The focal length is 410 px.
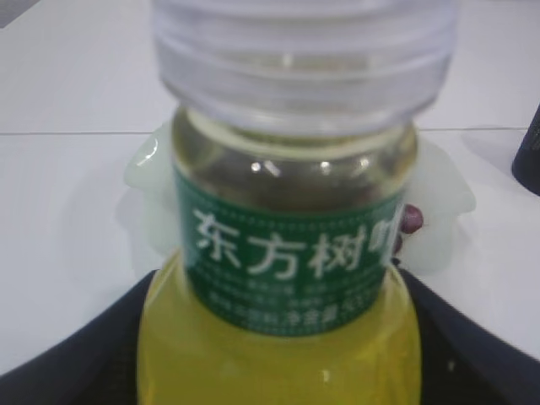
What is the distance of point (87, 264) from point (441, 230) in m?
0.233

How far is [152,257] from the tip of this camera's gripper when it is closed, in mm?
180

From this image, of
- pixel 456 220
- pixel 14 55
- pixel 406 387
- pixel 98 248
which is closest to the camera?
pixel 406 387

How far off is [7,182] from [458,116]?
45.4 cm

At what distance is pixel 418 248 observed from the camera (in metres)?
0.260

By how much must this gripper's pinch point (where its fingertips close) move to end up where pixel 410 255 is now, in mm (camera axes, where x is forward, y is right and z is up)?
(137, 84, -9)

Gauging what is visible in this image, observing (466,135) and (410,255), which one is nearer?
(410,255)

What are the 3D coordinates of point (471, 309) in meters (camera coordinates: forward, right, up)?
(0.258, 0.124, -0.074)

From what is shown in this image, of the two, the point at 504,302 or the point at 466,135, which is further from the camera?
the point at 466,135

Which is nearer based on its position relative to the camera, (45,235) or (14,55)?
(45,235)

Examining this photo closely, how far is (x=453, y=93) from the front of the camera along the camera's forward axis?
20.67 inches

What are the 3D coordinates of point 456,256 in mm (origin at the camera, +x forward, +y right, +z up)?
(294, 131, -48)

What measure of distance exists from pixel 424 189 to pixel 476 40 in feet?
1.734

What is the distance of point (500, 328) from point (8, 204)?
35.0 centimetres

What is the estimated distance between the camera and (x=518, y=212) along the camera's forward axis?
1.109ft

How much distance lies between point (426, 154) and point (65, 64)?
0.464 meters

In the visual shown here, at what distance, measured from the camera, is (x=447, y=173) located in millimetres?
304

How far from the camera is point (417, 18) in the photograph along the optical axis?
0.755 metres

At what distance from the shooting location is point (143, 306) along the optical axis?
0.095 meters

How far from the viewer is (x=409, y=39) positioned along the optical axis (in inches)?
25.55

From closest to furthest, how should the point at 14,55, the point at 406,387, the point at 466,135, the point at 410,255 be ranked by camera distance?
the point at 406,387, the point at 410,255, the point at 466,135, the point at 14,55

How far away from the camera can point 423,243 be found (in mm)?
262

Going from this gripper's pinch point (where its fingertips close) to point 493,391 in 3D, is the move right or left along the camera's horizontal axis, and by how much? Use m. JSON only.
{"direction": "right", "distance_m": 0.032}

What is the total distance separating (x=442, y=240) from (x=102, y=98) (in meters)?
0.381

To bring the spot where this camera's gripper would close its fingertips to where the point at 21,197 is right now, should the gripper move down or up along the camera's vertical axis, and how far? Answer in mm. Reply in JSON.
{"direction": "up", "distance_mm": 25}

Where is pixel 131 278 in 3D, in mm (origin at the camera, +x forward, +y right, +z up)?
(265, -89, -57)

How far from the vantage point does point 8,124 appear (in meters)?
0.415
